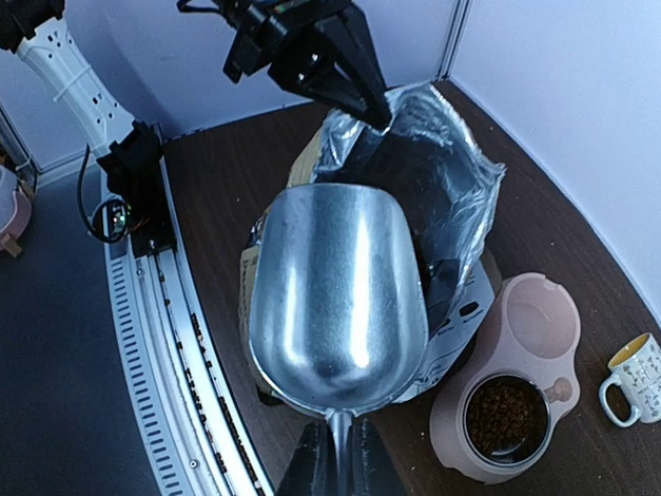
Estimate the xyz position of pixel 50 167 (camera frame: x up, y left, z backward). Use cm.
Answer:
(16.3, 57.6, -56.4)

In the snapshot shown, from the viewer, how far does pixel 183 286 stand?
0.472 m

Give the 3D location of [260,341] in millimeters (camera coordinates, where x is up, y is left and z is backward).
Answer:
(-29, 22, -108)

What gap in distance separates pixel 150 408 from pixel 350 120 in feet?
1.291

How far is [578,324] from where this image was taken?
0.416 metres

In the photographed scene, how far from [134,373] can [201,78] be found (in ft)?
1.756

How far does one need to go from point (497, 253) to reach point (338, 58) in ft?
1.474

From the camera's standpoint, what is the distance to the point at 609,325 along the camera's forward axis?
18.56 inches

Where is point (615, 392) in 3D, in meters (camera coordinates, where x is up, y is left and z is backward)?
(-0.229, -0.447, -0.407)

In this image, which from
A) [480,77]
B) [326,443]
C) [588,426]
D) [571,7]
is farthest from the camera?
[480,77]

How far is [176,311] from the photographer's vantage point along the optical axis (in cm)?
44.6

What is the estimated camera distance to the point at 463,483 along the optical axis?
1.144 ft

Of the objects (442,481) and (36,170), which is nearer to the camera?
(442,481)

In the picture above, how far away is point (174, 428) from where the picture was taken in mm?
363

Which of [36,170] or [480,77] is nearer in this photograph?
[36,170]

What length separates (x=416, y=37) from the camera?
74.4 centimetres

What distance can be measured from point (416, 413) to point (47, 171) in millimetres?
788

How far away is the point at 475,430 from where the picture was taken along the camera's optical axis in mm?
367

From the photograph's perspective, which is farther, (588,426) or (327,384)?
(588,426)

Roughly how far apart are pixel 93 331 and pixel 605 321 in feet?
2.628

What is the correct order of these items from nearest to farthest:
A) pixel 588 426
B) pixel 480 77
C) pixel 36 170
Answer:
pixel 588 426, pixel 36 170, pixel 480 77

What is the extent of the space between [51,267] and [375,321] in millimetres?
580

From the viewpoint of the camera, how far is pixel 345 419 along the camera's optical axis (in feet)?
0.283
